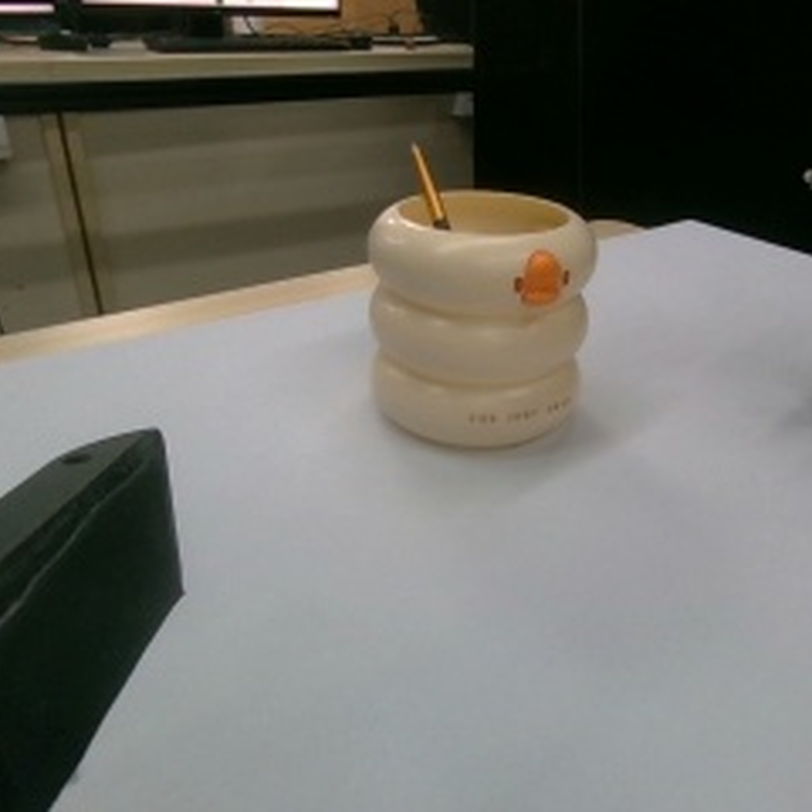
1. The cream ringed pot width (inches)?
3.8 in
2. Camera-to-cream ringed pot range (inches)?
12.0 in
3. Range to the thin stick (inches)?
13.7 in
